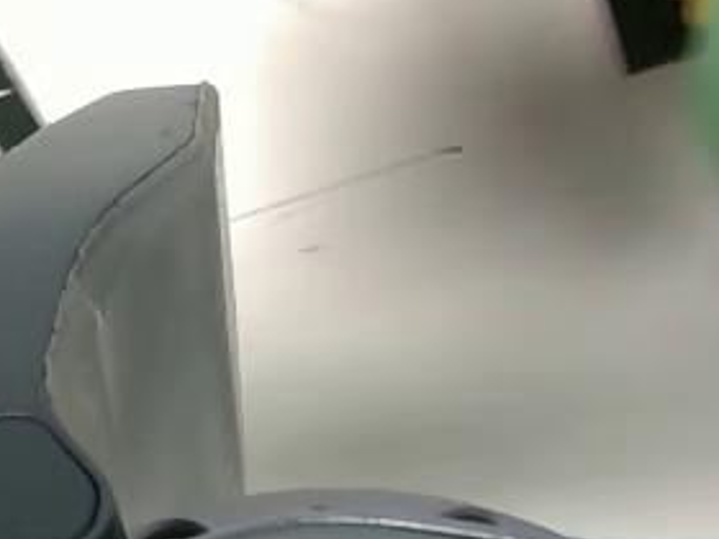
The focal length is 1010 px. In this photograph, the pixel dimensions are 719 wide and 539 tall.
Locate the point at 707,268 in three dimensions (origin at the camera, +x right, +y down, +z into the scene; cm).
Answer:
(10.8, -0.1, 33.4)

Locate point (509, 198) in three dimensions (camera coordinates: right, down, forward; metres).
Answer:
(0.046, -0.022, 0.322)

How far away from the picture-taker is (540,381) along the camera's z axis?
14.21 inches

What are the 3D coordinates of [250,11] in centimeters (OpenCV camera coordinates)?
(-3.2, -7.6, 28.8)

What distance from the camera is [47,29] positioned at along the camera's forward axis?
291 mm

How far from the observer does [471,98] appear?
303 millimetres

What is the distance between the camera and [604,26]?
0.954 ft

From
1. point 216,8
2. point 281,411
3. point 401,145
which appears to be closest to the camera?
point 216,8

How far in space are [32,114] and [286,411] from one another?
0.466 ft

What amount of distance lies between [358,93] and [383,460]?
0.148 metres

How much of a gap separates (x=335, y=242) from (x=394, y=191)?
0.027 m

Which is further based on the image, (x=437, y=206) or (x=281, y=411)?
(x=281, y=411)

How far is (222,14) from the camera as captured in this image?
28.9 cm

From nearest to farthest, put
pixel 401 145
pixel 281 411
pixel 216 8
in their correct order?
1. pixel 216 8
2. pixel 401 145
3. pixel 281 411

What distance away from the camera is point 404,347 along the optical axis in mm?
355

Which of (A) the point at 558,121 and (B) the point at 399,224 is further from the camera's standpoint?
(B) the point at 399,224

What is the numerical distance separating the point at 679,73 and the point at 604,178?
0.038 metres

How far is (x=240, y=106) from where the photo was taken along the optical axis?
30.5 cm

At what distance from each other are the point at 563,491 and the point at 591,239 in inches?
4.25

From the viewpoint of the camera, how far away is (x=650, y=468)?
1.252 ft

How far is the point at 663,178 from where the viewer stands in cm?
31.7

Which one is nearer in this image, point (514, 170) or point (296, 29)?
point (296, 29)

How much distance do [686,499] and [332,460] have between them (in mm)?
128
